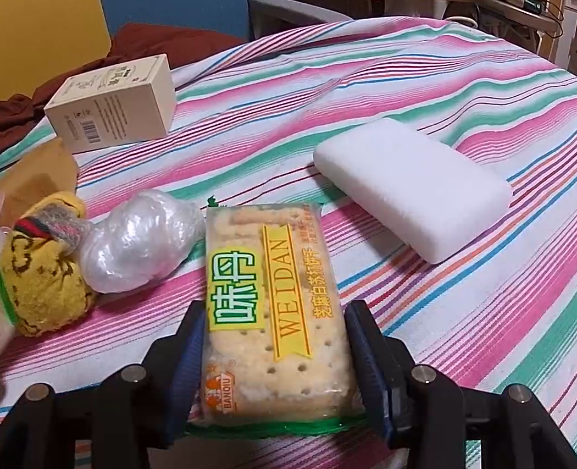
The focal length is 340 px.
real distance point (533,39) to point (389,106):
70 in
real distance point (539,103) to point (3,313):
17 in
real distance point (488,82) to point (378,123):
8 in
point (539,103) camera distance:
10 in
